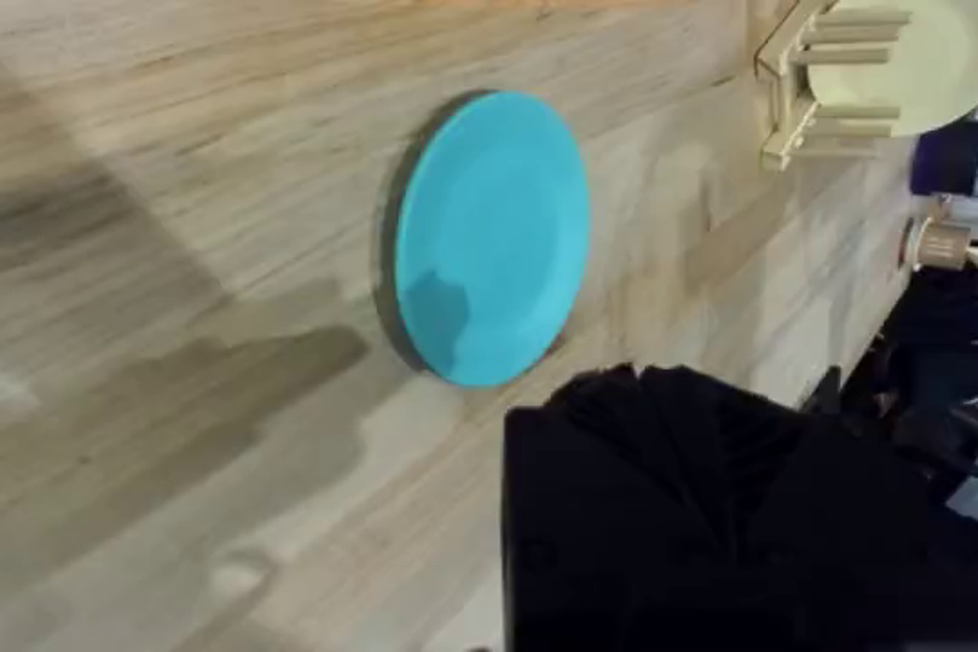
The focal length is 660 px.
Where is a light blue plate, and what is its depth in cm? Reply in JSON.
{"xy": [495, 210], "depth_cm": 25.7}
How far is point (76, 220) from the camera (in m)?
0.15
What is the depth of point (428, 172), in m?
0.22
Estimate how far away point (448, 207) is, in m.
0.24
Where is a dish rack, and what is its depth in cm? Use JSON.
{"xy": [821, 129], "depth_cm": 47.6}
